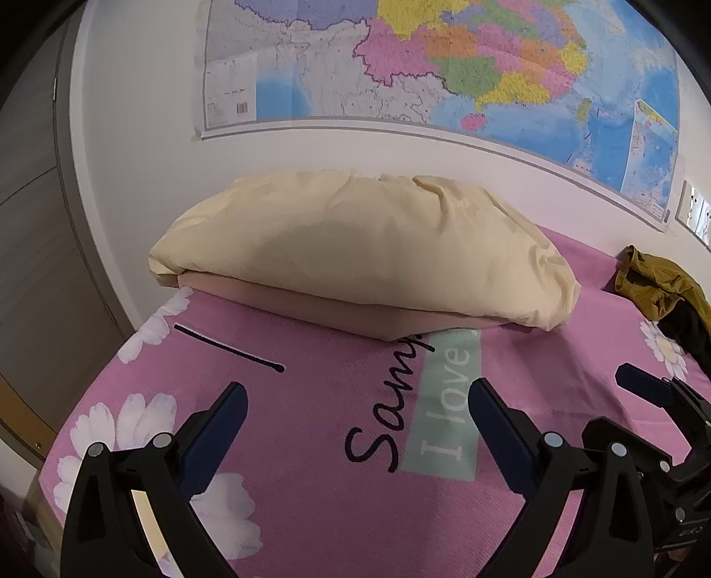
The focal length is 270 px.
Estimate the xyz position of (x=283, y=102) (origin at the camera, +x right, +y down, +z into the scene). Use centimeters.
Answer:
(-11.5, -32.0, 33.4)

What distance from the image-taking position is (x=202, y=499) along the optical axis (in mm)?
111

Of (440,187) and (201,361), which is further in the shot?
(440,187)

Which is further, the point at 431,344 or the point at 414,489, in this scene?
the point at 431,344

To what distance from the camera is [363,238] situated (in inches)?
7.95

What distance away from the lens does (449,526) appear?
11.0cm

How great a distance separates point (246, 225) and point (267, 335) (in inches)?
4.05

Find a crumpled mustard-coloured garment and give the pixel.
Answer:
(658, 285)

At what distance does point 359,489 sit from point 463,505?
6.3 centimetres

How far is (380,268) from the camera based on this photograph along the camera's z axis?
191 millimetres

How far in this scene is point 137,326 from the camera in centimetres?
98.8

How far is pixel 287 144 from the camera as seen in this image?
38.2cm

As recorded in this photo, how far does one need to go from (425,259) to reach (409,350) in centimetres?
7.1

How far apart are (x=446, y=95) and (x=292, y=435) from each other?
1.362 feet

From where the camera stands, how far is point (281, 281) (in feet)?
0.666

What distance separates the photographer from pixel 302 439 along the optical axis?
0.152m

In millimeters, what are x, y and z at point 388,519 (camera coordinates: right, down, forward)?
(17, 117, 115)

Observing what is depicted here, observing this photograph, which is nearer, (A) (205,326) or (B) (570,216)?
(A) (205,326)
